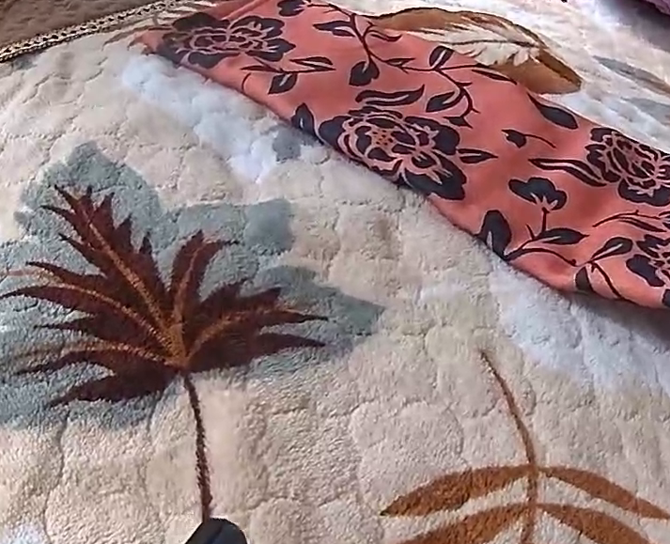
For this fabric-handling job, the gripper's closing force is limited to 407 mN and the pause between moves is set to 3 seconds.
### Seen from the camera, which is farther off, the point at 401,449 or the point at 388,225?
The point at 388,225.

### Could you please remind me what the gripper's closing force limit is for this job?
The gripper's closing force is limited to 407 mN.

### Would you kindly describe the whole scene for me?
A plush, cream-coloured blanket with a quilted texture and printed leaves in maroon, grey-blue and brown fills most of the view. A coral piece of fabric with dark flowers lies across its upper right part. A small dark rounded shape is visible at the bottom edge.

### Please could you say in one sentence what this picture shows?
The picture shows a coral floral fabric lying on a soft cream blanket decorated with large leaves.

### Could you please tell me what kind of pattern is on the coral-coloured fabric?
It has a dark floral pattern with blossoms, stems and leaves.

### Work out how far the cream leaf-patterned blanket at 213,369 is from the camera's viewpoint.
Around 16.7 centimetres.

